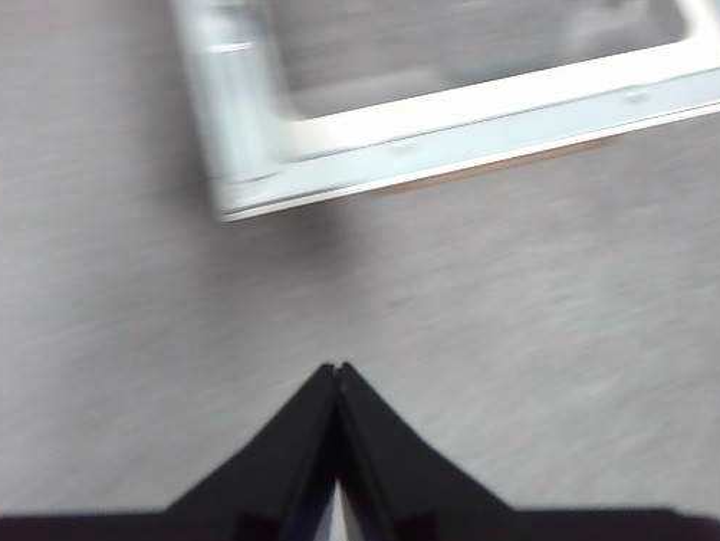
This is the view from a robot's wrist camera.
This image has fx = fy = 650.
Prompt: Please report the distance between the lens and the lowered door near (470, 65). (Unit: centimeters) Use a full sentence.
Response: Seen from the camera, the lowered door near (470, 65) lies at a depth of 37.7 cm.

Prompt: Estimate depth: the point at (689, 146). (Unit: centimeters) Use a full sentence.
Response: The point at (689, 146) appears at a camera distance of 38.0 cm.

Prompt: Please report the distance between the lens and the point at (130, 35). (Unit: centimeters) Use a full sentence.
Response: The distance between the camera and the point at (130, 35) comes out to 35.6 cm.

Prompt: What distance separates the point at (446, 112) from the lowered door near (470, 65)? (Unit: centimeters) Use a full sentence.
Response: The estimated distance from the lowered door near (470, 65) to the point at (446, 112) is 7.6 cm.

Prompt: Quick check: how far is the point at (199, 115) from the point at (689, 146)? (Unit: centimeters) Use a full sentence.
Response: Measured in 3D, the distance from the point at (199, 115) to the point at (689, 146) is 27.6 cm.

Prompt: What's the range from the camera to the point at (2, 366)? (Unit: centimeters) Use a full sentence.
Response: The point at (2, 366) lies at roughly 30.0 cm from the camera.

